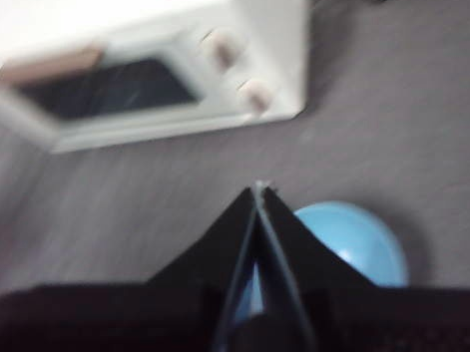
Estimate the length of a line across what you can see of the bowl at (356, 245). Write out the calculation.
Real span ≈ 10.0 cm
Opposite edges: (315, 203), (408, 275)
Span in the image = √((408 − 315)² + (275 − 203)²) = 118 px
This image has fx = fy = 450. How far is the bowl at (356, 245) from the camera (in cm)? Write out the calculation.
Depth = focal length × real span / span in the image = 450 × 10.0 / 118 = 38.1 cm
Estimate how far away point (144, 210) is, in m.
0.531
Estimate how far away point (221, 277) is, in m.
0.080
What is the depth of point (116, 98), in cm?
50.2
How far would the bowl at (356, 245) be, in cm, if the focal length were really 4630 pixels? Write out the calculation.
Depth = focal length × real span / span in the image = 4630 × 10.0 / 118 = 392.4 cm
